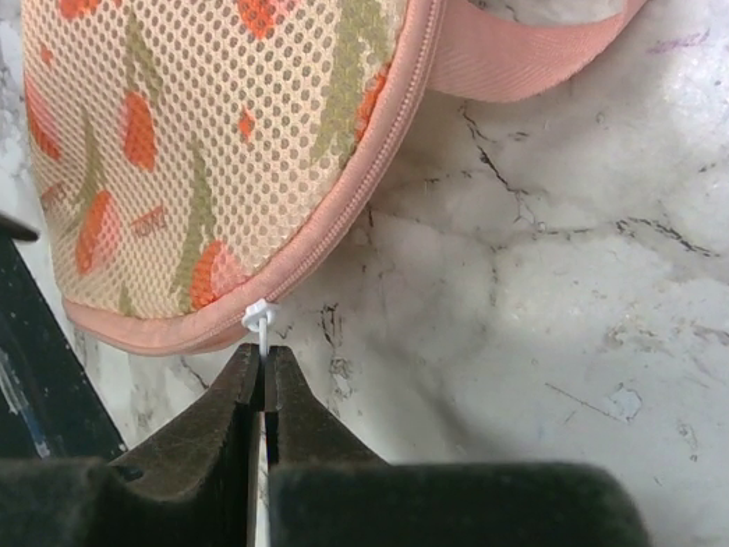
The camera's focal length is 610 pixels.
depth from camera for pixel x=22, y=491 3cm.
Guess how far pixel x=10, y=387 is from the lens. 33cm.
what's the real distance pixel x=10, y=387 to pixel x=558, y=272 32cm.
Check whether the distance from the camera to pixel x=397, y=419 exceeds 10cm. Yes.
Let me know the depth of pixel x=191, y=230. 15cm.
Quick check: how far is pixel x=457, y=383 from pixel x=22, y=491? 14cm.
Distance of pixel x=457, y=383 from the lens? 16cm.
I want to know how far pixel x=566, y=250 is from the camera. 15cm.
